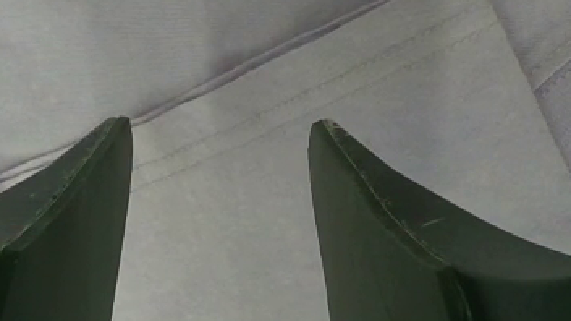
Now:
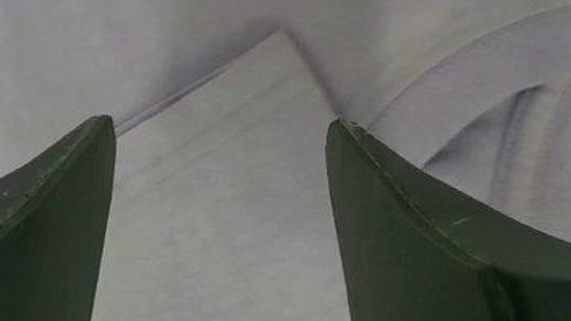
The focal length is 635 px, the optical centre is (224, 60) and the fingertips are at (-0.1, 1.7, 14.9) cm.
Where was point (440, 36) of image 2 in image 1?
out of view
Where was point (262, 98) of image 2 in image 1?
[430, 34]
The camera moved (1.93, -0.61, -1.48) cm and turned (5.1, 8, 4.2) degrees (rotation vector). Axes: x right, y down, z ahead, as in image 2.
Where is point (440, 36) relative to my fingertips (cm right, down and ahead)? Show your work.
Same point in image 1: out of view, so can't triangulate
Depth by eye ≈ 17.6 cm
Right of the camera = (x - centre x) · depth / focal length = (440 - 224) · 17.6 / 635 = 6.0 cm
Down from the camera = (y - centre y) · depth / focal length = (36 - 60) · 17.6 / 635 = -0.7 cm
From the fingertips = (right, down, depth) - fingertips = (6.0, -0.7, 17.6) - (-0.1, 1.7, 14.9) = (6.1, -2.4, 2.7) cm
Between the fingers? no
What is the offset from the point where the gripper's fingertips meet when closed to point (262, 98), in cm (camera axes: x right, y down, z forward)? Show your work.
Same point in image 1: (430, 34)
Lens distortion: small
Without the rotation = (430, 34) rotated by (-5.1, -8, -4.2) degrees = (335, 79)
Disparity in x = 335 - 262 = 73 px
Pixels from centre = 335 - 224 = 111 px
Depth = (focal length · move right - pixels from centre · move ahead) / disparity = (635 · 1.93 - 111 · (-1.48)) / 73 = (1225.55 - (-164.28)) / 73 = 1389.83 / 73 = 19.0 cm
Right of the camera = (x - centre x) · depth / focal length = (262 - 224) · 19.0 / 635 = 1.1 cm
Down from the camera = (y - centre y) · depth / focal length = (98 - 60) · 19.0 / 635 = 1.1 cm
From the fingertips = (right, down, depth) - fingertips = (1.1, 1.1, 19.0) - (-0.1, 1.7, 14.9) = (1.2, -0.6, 4.1) cm
Between the fingers? no
